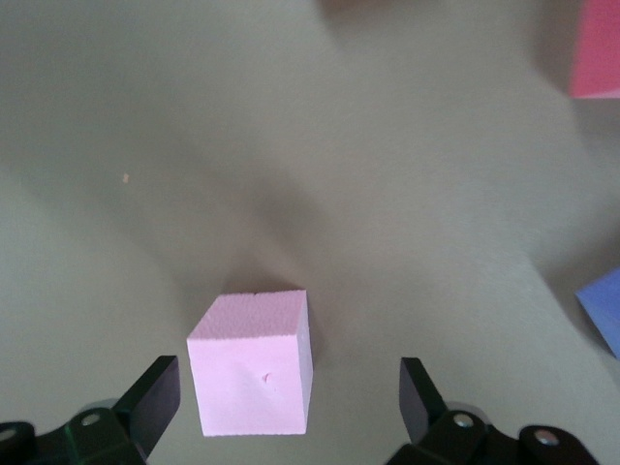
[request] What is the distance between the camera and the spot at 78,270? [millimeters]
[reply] The spot at 78,270 sits about 257 mm away.
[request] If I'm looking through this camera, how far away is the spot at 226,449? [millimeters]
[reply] Looks like 286 mm.
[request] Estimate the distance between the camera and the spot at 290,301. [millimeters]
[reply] 234 mm from the camera.
